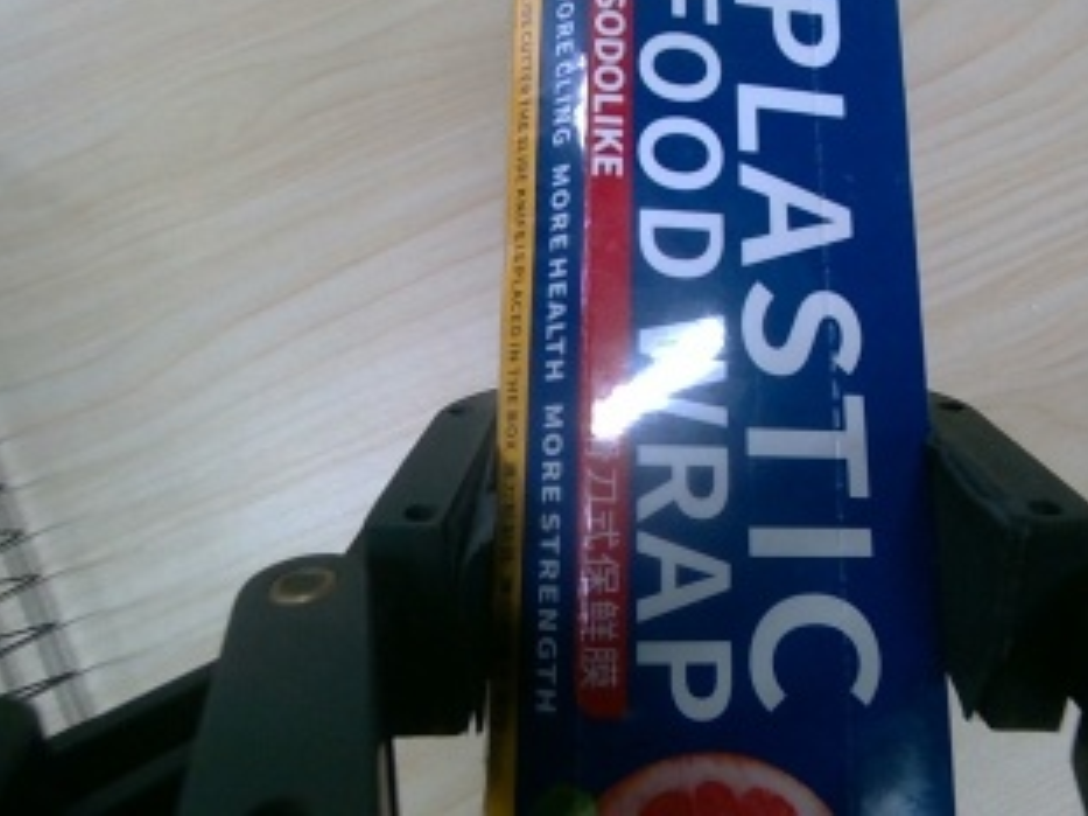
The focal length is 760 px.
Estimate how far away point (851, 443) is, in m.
0.09
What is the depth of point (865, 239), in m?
0.10
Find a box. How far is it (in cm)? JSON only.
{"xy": [722, 684], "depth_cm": 8.0}
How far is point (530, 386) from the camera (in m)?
0.09
